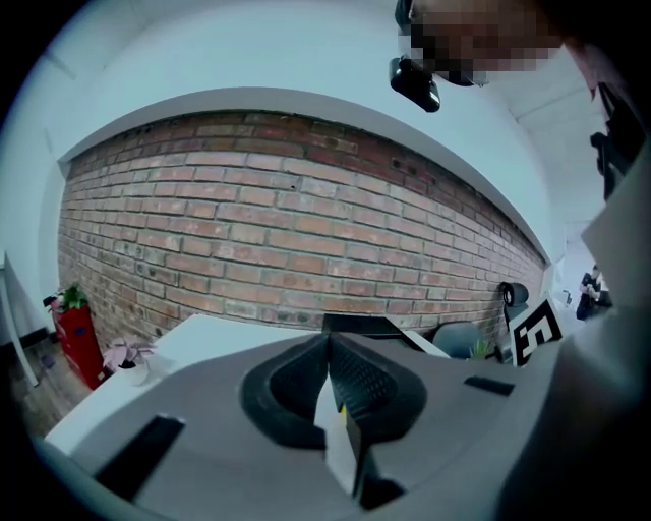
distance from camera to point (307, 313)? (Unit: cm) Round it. 46cm
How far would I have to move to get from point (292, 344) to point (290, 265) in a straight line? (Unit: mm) 366mm
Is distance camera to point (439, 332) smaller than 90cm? Yes
